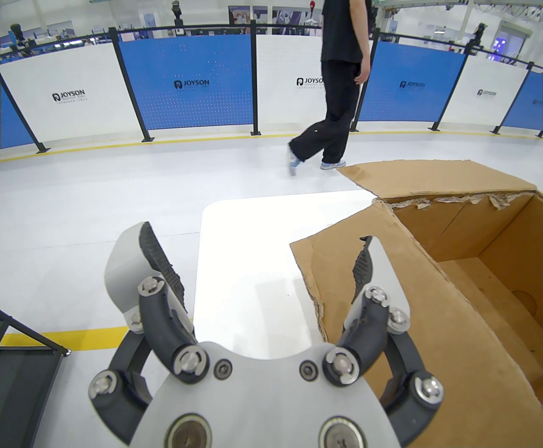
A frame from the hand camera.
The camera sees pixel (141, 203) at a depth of 64.6 in.
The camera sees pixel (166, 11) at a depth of 156.0 in.
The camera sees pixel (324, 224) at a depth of 17.9 in.
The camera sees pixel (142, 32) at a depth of 79.2 in.
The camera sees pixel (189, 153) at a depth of 89.9 in.
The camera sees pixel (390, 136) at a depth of 109.9 in.
